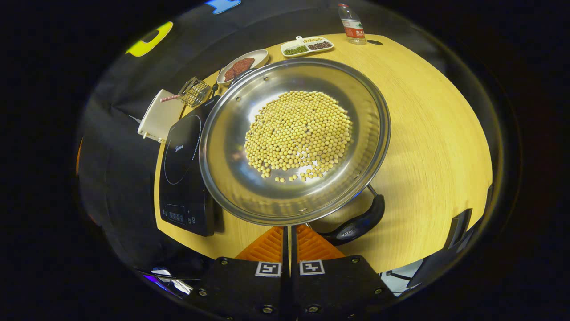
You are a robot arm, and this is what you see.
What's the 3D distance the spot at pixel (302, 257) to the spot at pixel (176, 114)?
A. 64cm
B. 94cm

A

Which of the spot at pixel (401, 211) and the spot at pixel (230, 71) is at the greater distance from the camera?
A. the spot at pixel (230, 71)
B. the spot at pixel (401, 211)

A

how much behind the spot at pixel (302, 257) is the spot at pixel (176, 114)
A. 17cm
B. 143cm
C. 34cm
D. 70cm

C

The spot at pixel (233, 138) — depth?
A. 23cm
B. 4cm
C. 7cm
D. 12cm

A

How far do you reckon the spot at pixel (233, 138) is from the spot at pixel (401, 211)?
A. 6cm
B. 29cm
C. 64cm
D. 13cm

B

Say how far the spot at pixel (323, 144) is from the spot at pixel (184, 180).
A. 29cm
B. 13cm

A

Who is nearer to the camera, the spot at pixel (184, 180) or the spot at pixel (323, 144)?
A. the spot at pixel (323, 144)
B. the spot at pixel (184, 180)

A

